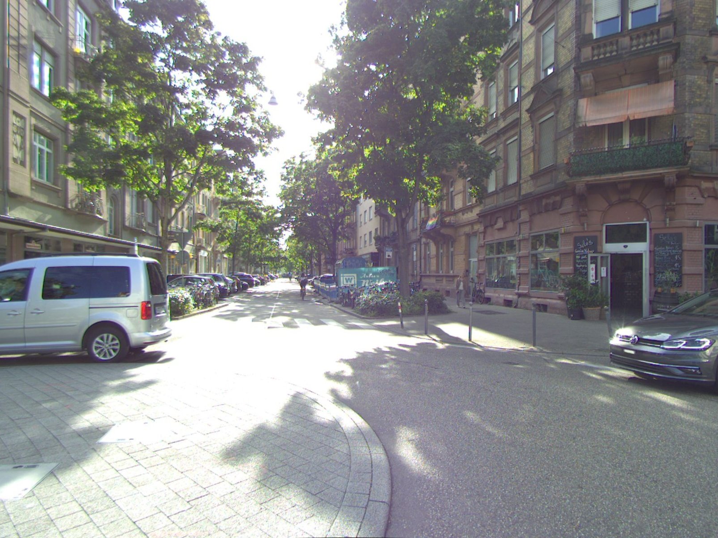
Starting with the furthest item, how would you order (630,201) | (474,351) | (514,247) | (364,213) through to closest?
(364,213), (514,247), (630,201), (474,351)

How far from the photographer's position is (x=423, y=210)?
32651mm

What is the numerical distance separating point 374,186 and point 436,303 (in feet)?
17.6

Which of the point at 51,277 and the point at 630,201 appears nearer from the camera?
the point at 51,277

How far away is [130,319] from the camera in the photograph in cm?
733

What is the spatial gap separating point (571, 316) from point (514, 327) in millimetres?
3187

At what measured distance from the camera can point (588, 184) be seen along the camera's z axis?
15234 mm

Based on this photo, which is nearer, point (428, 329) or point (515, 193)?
point (428, 329)

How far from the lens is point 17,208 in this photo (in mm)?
16482

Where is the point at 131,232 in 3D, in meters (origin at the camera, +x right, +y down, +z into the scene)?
(-14.84, -2.32, 28.65)

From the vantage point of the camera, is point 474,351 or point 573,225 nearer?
point 474,351

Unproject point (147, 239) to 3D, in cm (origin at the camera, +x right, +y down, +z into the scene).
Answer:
(-1543, -205, 3212)

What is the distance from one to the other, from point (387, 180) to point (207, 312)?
10.3 meters

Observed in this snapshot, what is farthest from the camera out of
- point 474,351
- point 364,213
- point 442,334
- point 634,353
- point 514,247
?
point 364,213

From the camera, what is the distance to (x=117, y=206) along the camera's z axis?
1039 inches

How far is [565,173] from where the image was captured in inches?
615

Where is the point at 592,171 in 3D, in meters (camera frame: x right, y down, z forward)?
(7.60, -3.05, 14.48)

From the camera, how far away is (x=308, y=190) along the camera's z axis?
40665 mm

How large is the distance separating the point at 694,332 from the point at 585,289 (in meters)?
9.35

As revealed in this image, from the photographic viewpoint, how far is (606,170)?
46.8 ft

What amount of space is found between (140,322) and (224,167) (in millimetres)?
11574

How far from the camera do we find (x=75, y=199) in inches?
831

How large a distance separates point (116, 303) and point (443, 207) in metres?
21.6
